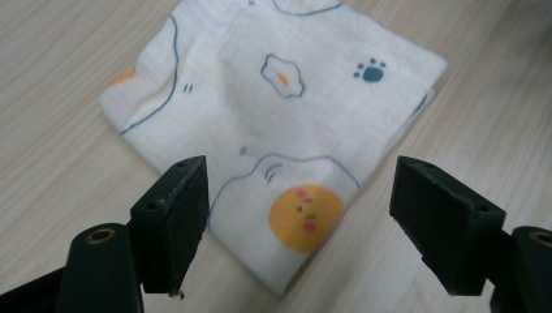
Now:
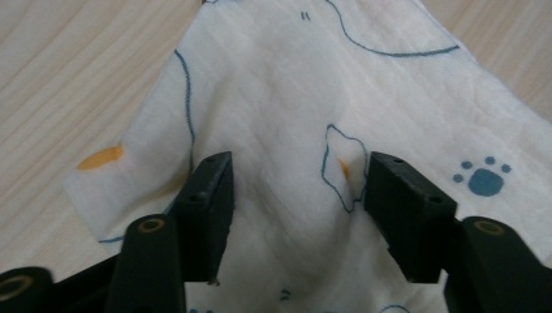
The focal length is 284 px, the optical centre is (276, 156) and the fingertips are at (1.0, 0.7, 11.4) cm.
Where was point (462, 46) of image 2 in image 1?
[347, 3]
